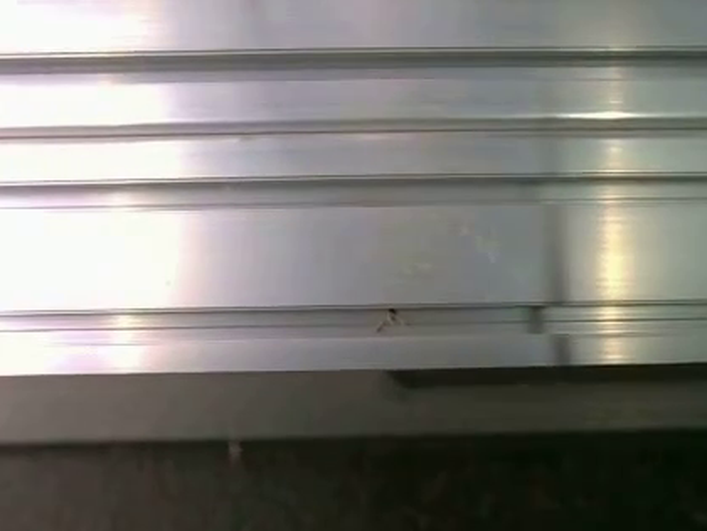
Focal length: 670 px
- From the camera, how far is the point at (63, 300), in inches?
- It's 8.4 inches away.
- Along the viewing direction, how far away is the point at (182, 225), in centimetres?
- Around 21.2 centimetres.
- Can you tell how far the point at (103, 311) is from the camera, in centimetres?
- Depth: 21.3 centimetres.
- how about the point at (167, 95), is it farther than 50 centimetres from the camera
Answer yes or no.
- no
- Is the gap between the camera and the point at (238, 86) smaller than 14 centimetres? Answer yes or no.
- no
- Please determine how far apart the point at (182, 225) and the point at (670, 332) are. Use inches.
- Estimated: 6.3 inches.
